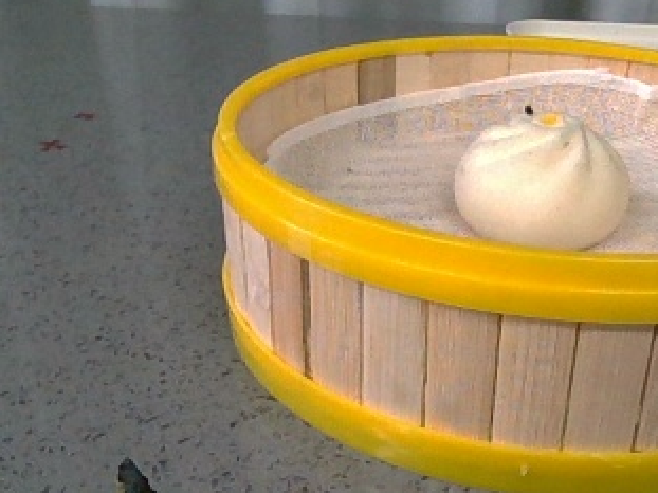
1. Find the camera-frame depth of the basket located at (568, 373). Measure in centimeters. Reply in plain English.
The basket located at (568, 373) sits about 18.9 cm away.
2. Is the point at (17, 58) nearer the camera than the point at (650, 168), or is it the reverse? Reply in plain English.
The point at (650, 168) is in front.
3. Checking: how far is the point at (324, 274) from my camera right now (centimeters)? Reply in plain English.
The point at (324, 274) sits about 20.9 cm away.
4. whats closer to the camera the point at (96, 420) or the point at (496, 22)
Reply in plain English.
The point at (96, 420), by the look of it.
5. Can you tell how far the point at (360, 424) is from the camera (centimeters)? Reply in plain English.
The depth is 21.8 cm.
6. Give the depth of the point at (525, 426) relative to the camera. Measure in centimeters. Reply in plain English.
The point at (525, 426) sits about 19.7 cm away.
